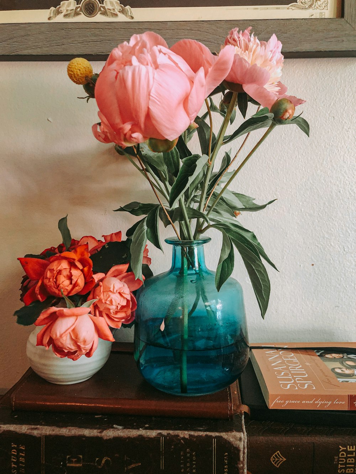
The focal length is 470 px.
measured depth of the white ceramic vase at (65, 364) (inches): 19.5
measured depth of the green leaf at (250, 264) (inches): 17.5
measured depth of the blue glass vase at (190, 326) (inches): 18.6
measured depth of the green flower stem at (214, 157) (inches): 17.4
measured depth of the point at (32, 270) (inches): 19.4
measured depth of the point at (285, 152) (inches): 24.0
